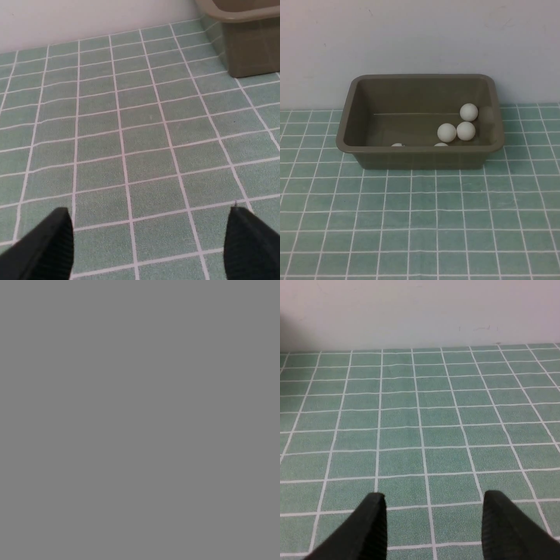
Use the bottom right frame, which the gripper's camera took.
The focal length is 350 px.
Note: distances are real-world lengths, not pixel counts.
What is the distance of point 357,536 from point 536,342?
0.573 m

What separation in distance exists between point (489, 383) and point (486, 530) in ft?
1.290

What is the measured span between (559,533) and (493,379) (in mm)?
258

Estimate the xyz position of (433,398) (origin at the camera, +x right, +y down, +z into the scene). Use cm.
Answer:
(1.8, -2.7, 45.5)

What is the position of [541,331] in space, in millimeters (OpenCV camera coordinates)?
(199, -146, 584)

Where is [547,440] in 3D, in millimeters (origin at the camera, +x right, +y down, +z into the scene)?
(139, 22, 384)

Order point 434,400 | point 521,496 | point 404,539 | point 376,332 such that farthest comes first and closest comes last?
point 376,332 → point 434,400 → point 521,496 → point 404,539

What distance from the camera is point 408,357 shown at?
554 mm

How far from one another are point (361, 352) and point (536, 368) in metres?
0.272

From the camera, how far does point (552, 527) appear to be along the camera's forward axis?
11.44 inches

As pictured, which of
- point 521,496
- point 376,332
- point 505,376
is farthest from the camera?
point 376,332

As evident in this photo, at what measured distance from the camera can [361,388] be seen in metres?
0.474

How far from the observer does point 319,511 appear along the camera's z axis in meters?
0.304

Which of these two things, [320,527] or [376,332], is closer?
[320,527]

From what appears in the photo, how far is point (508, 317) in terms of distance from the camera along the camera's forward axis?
0.566 meters

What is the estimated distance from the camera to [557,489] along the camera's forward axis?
325 mm

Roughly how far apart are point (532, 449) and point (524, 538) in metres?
0.305

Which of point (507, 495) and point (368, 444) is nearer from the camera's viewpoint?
point (507, 495)

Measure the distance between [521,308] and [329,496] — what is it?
0.419m

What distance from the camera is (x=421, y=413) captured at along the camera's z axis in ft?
1.403

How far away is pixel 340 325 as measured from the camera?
1.808 ft

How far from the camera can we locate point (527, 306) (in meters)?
0.557

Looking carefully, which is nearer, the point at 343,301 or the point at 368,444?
the point at 368,444
